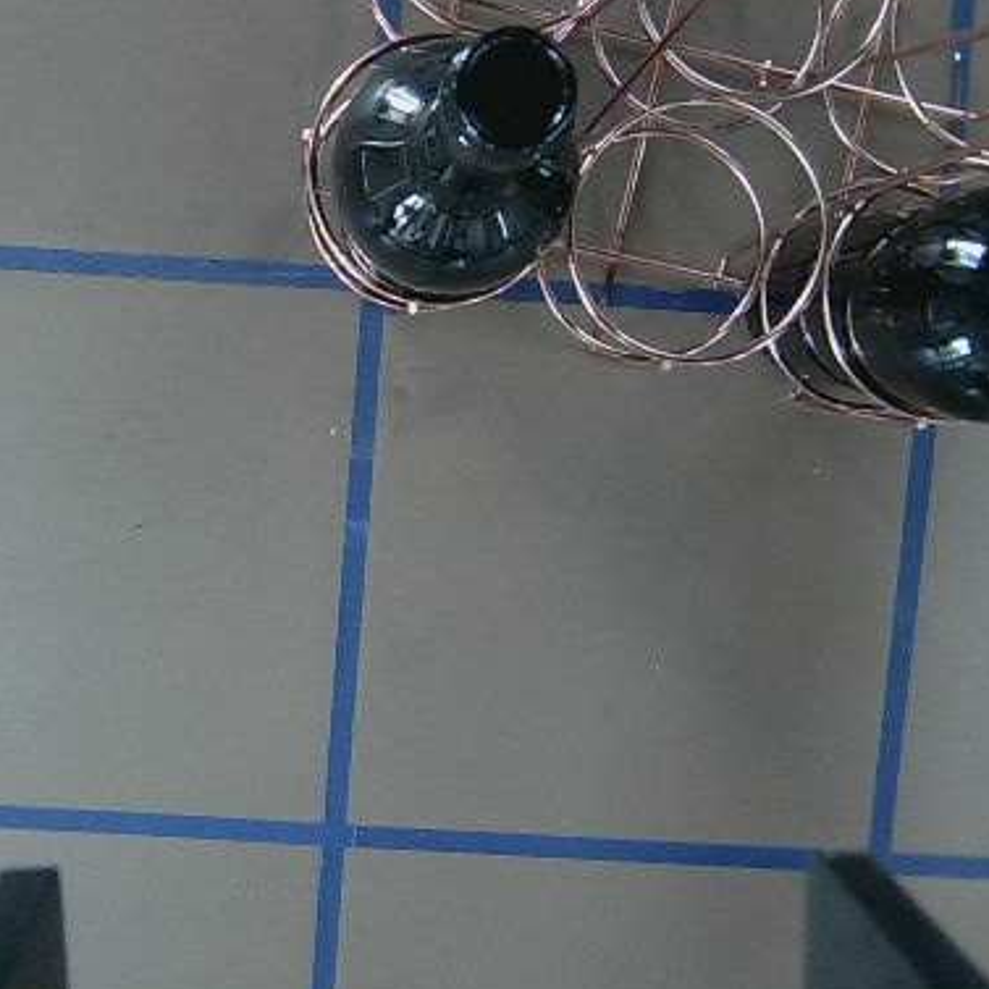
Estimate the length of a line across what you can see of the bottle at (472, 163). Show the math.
True size ≈ 6.9 cm
Opposite edges: (333, 169), (577, 160)
Size in pixels = √((577 − 333)² + (169 − 160)²) = 244 px
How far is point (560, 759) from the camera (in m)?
0.526
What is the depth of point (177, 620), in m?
0.518
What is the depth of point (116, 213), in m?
0.503
